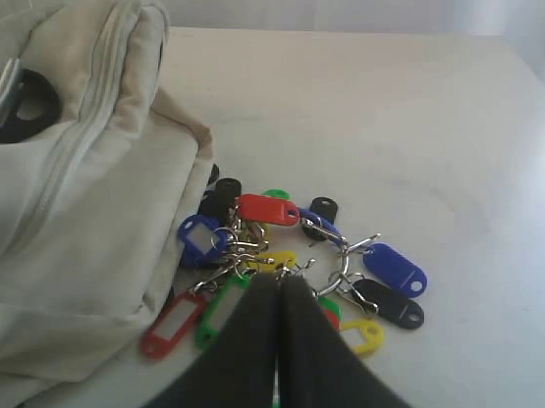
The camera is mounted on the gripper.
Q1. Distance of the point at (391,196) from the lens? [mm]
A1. It's roughly 394 millimeters from the lens.

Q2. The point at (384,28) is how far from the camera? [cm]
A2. Its depth is about 70.6 centimeters.

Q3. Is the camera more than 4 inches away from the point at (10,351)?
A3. yep

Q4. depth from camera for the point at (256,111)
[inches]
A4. The depth is 20.0 inches.

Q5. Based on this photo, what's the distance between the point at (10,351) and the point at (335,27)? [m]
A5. Approximately 0.628 meters.

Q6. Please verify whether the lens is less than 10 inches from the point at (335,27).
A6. nope

